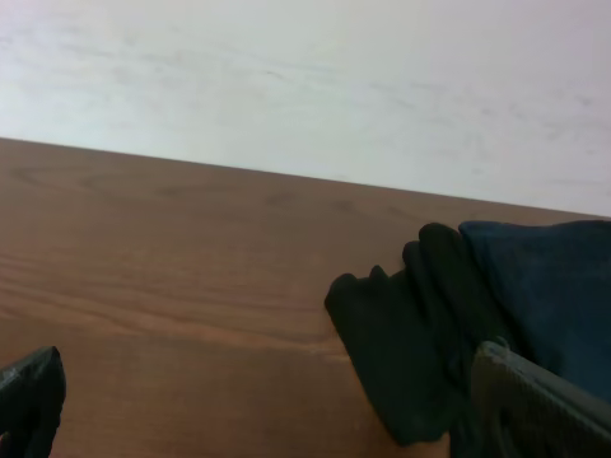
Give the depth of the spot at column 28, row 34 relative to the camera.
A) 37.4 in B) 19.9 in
B) 19.9 in
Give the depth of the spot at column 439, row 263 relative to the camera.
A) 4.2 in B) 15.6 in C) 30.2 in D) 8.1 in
B) 15.6 in
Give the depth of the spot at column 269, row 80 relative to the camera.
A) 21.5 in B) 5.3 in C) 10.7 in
A) 21.5 in
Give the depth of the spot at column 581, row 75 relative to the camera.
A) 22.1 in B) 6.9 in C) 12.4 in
A) 22.1 in
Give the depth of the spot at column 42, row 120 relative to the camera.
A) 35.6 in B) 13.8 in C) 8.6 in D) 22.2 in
D) 22.2 in
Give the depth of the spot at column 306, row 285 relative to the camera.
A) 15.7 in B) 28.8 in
A) 15.7 in
